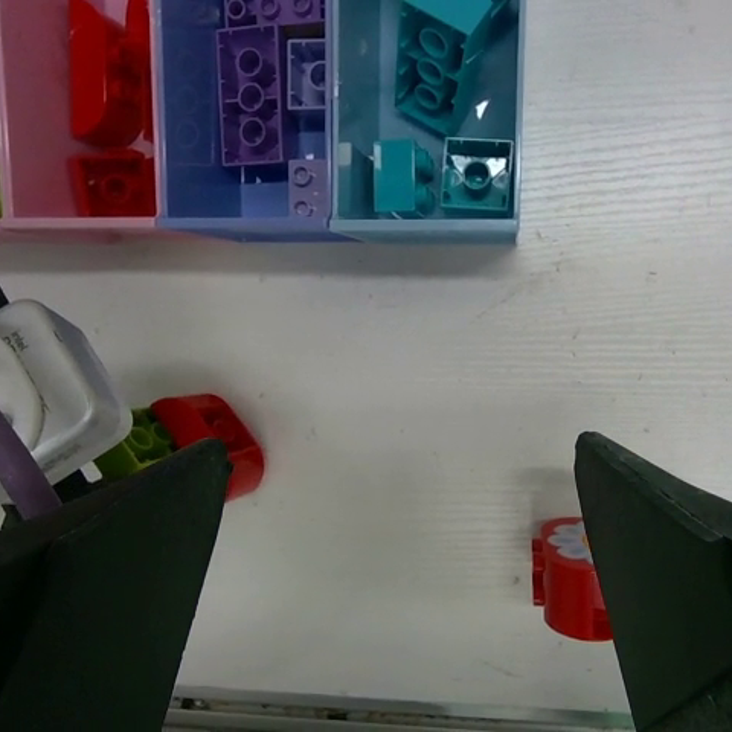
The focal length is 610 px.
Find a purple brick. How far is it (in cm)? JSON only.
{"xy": [307, 54], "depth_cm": 28.1}
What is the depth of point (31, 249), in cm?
34.0
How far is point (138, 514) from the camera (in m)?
0.102
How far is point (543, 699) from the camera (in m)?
0.325
